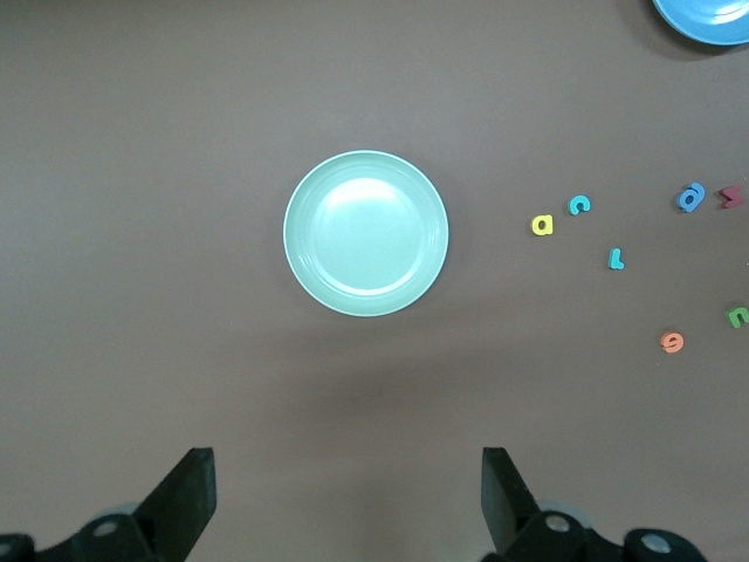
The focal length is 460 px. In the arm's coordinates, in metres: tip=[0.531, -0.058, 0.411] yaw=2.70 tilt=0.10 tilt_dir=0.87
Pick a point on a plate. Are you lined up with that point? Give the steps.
Plate: pixel (365, 223)
Where the gripper would land: (378, 275)
Error right in the picture ~ -0.014 m
Error up in the picture ~ 0.065 m
Picture right, in the arm's axes = (cos(yaw), sin(yaw)) = (cos(2.70), sin(2.70)) = (-0.904, 0.427)
Picture up, in the arm's axes = (-sin(yaw), cos(yaw)) = (-0.427, -0.904)
Move = error right * picture right + error up * picture up = -0.014 * (-0.904, 0.427) + 0.065 * (-0.427, -0.904) = (-0.015, -0.065) m
Target = tip + move = (0.531, -0.058) + (-0.015, -0.065) = (0.516, -0.123) m
Length of the move = sqrt((-0.015)**2 + (-0.065)**2) = 0.067 m
Lined up (within 0.02 m)? 0.067 >= 0.02, so no
